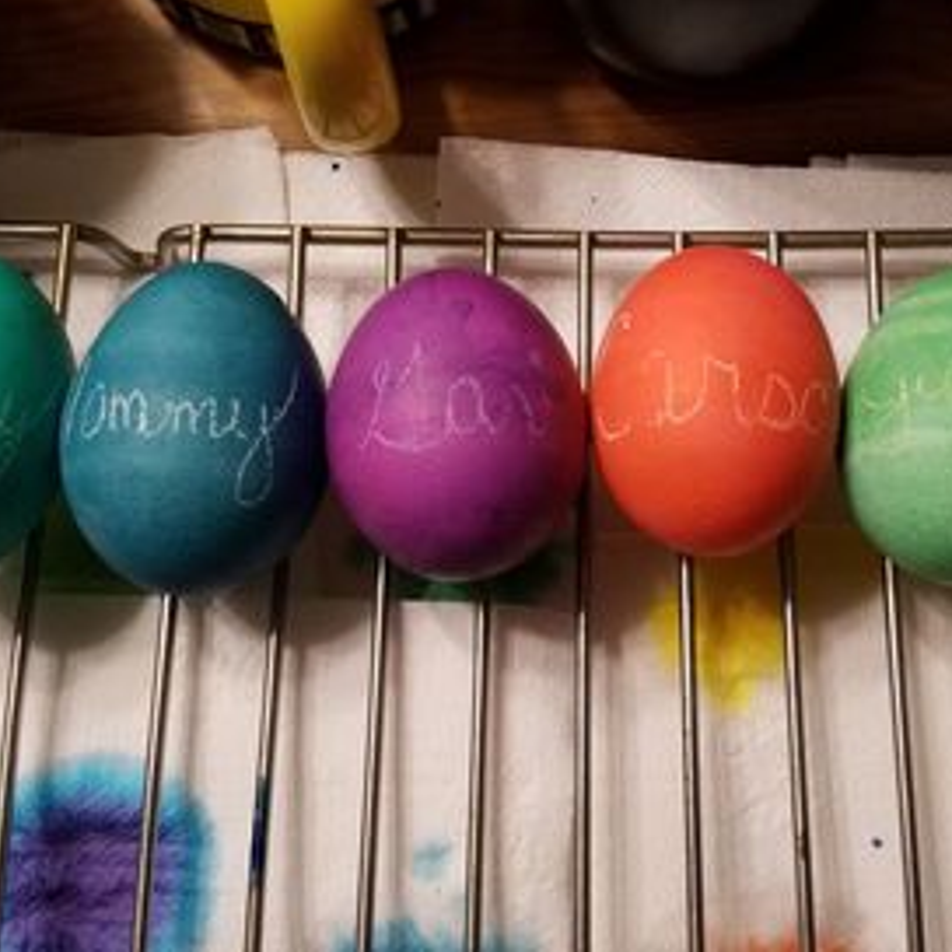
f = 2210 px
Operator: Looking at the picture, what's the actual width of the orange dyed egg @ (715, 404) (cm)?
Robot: 4.1 cm.
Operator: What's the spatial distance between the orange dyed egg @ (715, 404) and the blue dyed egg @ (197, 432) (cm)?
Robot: 8.5 cm.
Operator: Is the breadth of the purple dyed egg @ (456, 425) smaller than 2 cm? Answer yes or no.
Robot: No.
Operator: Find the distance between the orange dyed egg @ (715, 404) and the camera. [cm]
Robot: 36.3 cm.
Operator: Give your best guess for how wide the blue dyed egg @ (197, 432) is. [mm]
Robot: 43 mm.
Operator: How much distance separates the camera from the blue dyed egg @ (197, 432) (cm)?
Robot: 36.1 cm.
